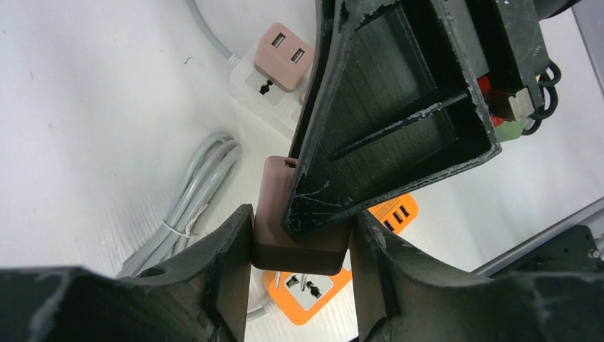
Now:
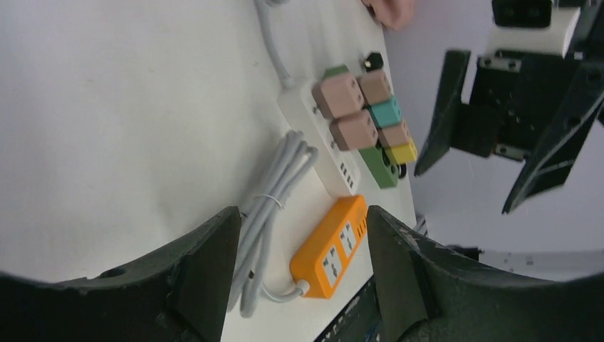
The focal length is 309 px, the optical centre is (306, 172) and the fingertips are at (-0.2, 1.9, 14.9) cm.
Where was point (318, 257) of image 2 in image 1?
[275, 276]
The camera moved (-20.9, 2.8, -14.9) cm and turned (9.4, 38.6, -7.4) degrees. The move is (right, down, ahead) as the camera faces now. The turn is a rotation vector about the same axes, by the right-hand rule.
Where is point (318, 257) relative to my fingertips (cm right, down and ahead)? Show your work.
Same point in image 1: (275, 276)
Lens distortion: small
With the camera's turn undone = (275, 276) rotated by (-9.4, -38.6, 7.4) degrees = (-44, 374)
Disparity in x = -44 - 318 = -362 px
Pixels from centre = -44 - 306 = -350 px
Depth = (focal length * move right - pixels from centre * move ahead) / disparity = (309 * (-20.9) - (-350) * (-14.9)) / (-362) = (-6458.1 - 5215) / (-362) = -11673.1 / (-362) = 32.2 cm
Right of the camera = (x - centre x) * depth / focal length = (318 - 306) * 32.2 / 309 = 1.3 cm
Down from the camera = (y - centre y) * depth / focal length = (257 - 172) * 32.2 / 309 = 8.9 cm
From the fingertips = (right, down, depth) - fingertips = (1.3, 8.9, 32.2) - (-0.2, 1.9, 14.9) = (1.5, 7.0, 17.3) cm
Between the fingers? no
